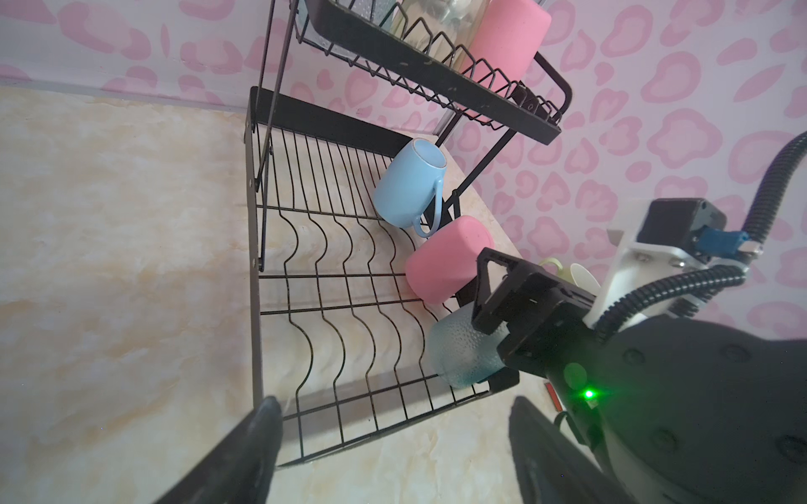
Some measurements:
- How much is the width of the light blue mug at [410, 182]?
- 3.4 inches
